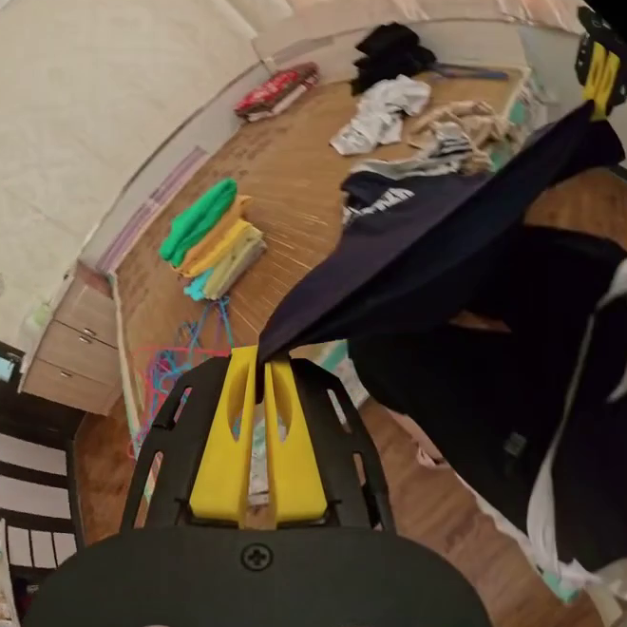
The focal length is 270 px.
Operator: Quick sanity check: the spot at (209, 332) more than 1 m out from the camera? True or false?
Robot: False
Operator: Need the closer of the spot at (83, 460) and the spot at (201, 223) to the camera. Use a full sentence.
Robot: Of the two, the spot at (83, 460) and the spot at (201, 223), the one nearest the camera is the spot at (201, 223).
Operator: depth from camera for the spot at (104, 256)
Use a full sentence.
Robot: Relative to the camera, the spot at (104, 256) sits at a depth of 1.68 m.
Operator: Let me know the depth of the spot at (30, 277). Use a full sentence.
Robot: In this image, the depth of the spot at (30, 277) is roughly 1.31 m.
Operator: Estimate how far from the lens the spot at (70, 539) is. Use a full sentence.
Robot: The spot at (70, 539) appears at a camera distance of 1.16 m.
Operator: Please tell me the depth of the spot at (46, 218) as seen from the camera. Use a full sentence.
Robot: Along the camera's viewing axis, the spot at (46, 218) is 1.25 m out.
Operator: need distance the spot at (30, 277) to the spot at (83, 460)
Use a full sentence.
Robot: The spot at (83, 460) lies at a distance from the spot at (30, 277) of about 1.95 m.
